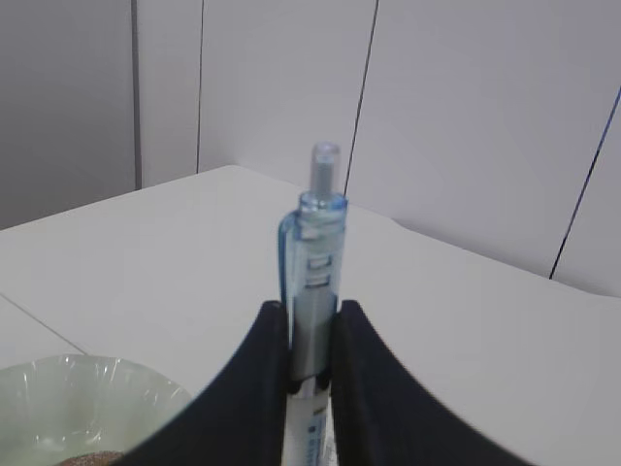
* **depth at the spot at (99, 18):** 112.0 centimetres
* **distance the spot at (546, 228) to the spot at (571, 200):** 6.1 centimetres
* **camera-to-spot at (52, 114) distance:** 111.2 centimetres
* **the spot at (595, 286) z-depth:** 78.9 centimetres
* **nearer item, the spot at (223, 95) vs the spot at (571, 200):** the spot at (571, 200)
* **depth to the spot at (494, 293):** 72.9 centimetres
